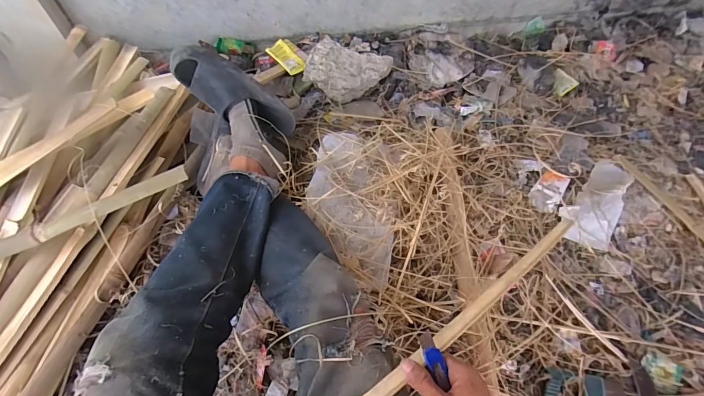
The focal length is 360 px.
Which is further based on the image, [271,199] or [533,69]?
[533,69]

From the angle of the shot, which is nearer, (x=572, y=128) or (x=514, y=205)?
(x=514, y=205)

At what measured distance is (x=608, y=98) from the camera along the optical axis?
1091 mm

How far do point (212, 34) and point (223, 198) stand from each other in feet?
2.085

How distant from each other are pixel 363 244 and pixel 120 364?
43.4cm

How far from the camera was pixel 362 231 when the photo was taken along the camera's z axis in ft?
2.374

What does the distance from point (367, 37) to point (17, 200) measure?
0.958 m

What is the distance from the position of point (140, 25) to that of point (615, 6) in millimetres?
1473

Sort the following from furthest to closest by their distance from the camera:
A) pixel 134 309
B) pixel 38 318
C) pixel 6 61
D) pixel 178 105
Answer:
pixel 6 61, pixel 178 105, pixel 38 318, pixel 134 309

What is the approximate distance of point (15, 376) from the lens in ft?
1.951

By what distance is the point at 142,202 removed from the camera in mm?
770

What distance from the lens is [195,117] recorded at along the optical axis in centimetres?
84.5

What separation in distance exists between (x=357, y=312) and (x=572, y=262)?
0.566 m

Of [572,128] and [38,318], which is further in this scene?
[572,128]

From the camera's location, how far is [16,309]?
2.021ft

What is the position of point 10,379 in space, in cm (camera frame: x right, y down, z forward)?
(-55.8, 29.5, 59.0)

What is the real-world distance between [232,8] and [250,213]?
669mm

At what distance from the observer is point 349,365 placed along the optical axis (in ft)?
1.446

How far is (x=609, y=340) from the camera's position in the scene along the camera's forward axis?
0.710m

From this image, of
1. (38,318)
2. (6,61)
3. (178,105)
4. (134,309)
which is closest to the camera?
(134,309)

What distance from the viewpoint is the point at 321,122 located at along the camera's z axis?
999 millimetres

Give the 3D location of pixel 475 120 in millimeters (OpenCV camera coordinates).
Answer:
(346, -217, 1012)

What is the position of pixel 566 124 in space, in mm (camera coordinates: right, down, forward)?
(603, -207, 1017)
